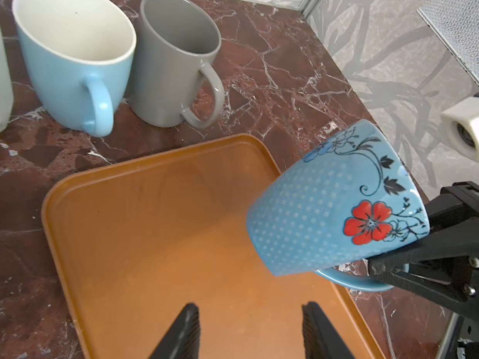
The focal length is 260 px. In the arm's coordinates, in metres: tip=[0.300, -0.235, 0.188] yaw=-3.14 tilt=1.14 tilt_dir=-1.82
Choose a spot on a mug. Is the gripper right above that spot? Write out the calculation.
Mug: at (335, 212)
Spot straight below the gripper: (150, 345)
Offset right in the picture ≈ 0.058 m
Offset up in the picture ≈ 0.056 m
Picture right, in the arm's axes = (cos(yaw), sin(yaw)) = (cos(-3.14), sin(-3.14)) = (-1.000, -0.002)
Picture up, in the arm's axes = (-sin(yaw), cos(yaw)) = (0.002, -1.000)
Move = offset right · picture right + offset up · picture up = 0.058 · (-1.000, -0.002) + 0.056 · (0.002, -1.000) = (-0.058, -0.056) m
Goal = tip + move = (0.300, -0.235) + (-0.058, -0.056) = (0.242, -0.291) m
Distance to move = √((-0.058)² + (-0.056)²) = 0.081 m
Lined up (within 0.02 m)? 0.081 ≥ 0.02, so no
